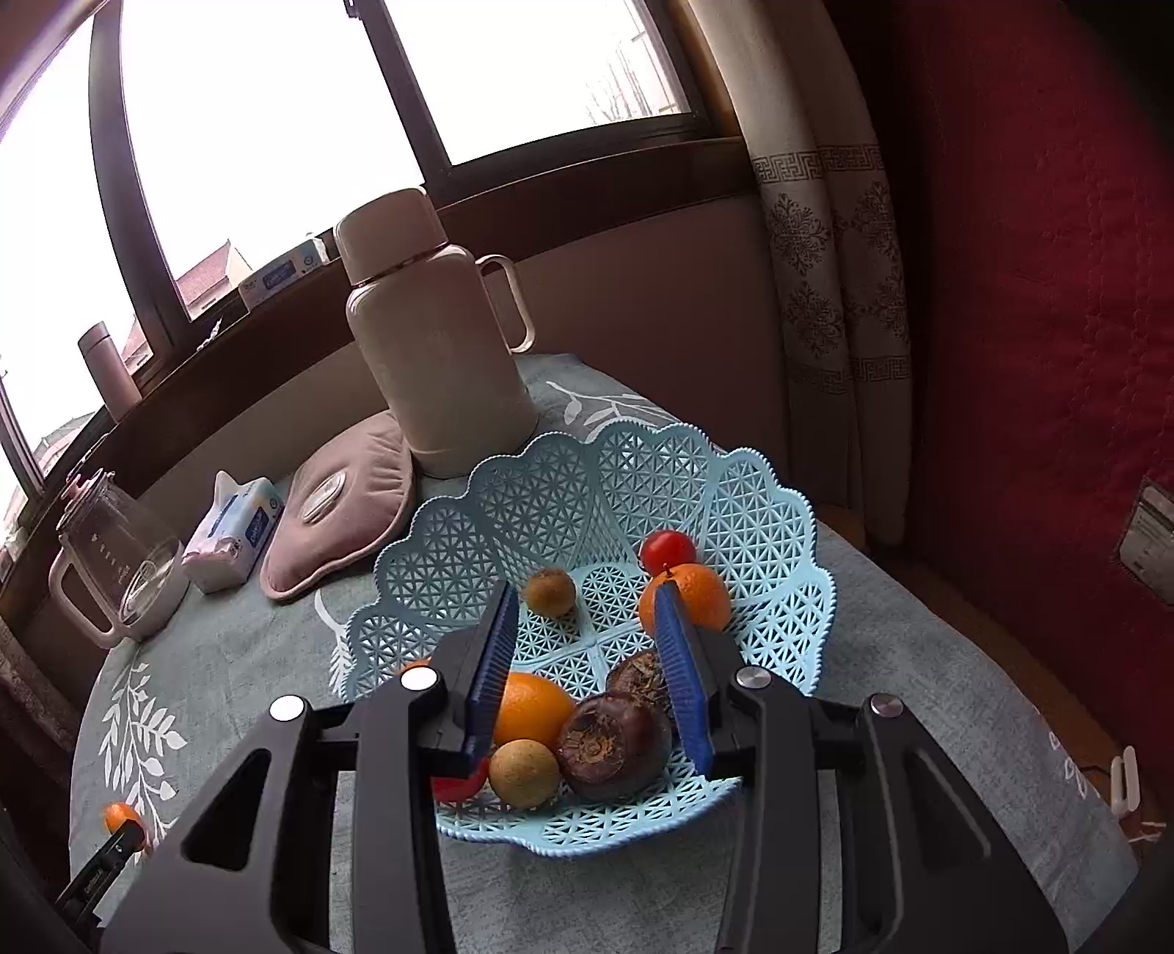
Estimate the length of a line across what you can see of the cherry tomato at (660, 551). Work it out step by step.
Actual span ≈ 2.6 cm
Edge pixels: (640, 558), (692, 541)
Span in pixels = √((692 − 640)² + (558 − 541)²) = 55 px
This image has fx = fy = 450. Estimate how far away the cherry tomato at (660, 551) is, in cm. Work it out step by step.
Depth = focal length × actual span ÷ span in pixels = 450 × 2.6 ÷ 55 = 21.3 cm
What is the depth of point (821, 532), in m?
0.22
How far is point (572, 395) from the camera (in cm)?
42.9
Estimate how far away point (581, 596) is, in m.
0.23
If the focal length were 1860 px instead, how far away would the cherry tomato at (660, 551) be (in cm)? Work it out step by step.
Depth = focal length × actual span ÷ span in pixels = 1860 × 2.6 ÷ 55 = 87.9 cm
